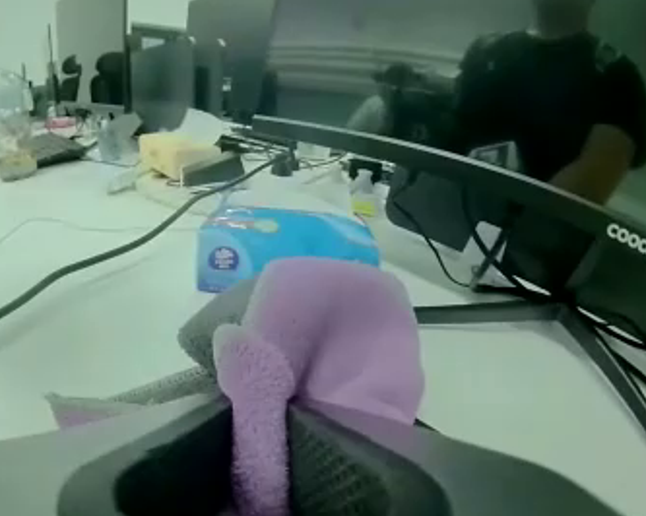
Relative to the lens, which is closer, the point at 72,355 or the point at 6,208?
the point at 72,355

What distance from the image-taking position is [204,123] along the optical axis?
0.499 meters

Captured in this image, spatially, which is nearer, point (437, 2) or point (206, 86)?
point (437, 2)

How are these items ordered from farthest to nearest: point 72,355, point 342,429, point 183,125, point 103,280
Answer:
1. point 183,125
2. point 103,280
3. point 72,355
4. point 342,429

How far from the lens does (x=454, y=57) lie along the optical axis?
0.172 metres

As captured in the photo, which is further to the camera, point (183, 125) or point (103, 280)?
point (183, 125)

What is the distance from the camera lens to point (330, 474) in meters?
0.078

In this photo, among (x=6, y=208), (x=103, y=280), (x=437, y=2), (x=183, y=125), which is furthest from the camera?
(x=183, y=125)

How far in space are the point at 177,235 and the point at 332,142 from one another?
18.4 cm

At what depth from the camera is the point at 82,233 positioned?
0.253 m

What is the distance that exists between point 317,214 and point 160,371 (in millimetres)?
166

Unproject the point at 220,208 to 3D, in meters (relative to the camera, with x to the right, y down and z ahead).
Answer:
(-0.083, -0.041, 0.230)

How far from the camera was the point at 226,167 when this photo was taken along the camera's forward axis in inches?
16.80

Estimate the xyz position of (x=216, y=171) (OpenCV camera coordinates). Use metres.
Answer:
(-0.160, -0.133, 0.420)

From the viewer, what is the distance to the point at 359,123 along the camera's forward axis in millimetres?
218

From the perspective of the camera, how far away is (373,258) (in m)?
0.225

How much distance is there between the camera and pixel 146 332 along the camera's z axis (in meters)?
0.167

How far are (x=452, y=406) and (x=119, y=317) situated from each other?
0.744ft

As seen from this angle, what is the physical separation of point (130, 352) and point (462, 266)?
1.071 feet

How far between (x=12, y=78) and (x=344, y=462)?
700mm

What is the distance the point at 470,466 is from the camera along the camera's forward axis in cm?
6.1

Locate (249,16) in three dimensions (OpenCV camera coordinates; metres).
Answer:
(-0.176, -0.676, 0.666)

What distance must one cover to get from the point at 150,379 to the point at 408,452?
0.457 ft
